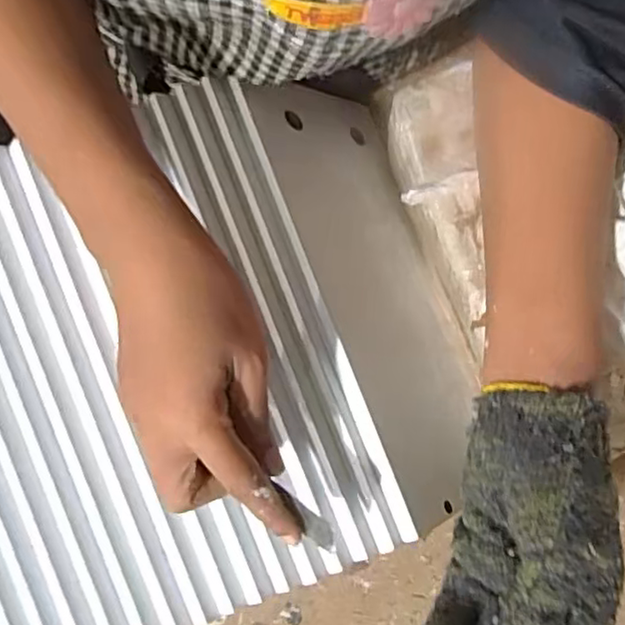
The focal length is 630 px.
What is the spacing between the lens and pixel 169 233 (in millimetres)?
296

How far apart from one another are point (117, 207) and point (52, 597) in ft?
0.73

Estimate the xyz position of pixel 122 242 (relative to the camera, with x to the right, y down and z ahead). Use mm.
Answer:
(-78, -27, 297)

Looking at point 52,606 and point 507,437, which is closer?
point 507,437

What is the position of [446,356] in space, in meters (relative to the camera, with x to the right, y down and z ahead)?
(0.096, 0.032, 0.435)

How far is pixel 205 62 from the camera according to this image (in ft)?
1.32

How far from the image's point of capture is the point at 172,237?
0.30 meters

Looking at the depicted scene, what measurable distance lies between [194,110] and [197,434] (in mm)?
205

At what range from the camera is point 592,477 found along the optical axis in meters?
0.25

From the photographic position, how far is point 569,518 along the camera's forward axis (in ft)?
0.79

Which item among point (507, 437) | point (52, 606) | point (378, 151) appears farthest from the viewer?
point (378, 151)

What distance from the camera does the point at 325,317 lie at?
1.218 feet

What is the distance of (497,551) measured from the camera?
27.8cm

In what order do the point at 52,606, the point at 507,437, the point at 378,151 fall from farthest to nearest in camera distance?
the point at 378,151, the point at 52,606, the point at 507,437

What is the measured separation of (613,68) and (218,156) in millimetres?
223

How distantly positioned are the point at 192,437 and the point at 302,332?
0.11m

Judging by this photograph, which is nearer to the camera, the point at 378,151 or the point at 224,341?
the point at 224,341

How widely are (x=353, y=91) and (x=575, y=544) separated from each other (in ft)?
1.18

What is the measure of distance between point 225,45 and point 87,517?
10.72 inches

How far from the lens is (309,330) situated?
37.4 centimetres

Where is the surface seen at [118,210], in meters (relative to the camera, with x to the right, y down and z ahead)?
(-0.079, -0.041, 0.297)

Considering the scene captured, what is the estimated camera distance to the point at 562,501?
24.5 cm
